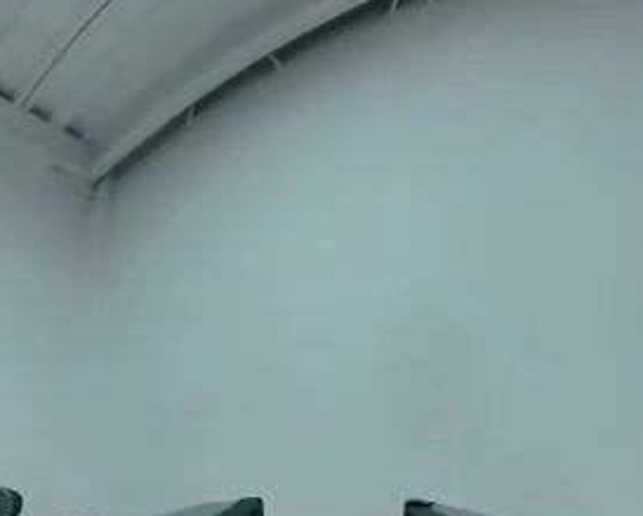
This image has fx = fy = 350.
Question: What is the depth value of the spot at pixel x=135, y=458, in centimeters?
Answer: It's roughly 136 cm from the lens.

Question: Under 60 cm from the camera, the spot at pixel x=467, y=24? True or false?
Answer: false

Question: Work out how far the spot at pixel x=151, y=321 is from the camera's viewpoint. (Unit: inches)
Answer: Close to 62 in.

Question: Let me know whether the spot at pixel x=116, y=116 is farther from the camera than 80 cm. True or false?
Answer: true

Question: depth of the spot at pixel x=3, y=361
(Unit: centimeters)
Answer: That's 135 cm.

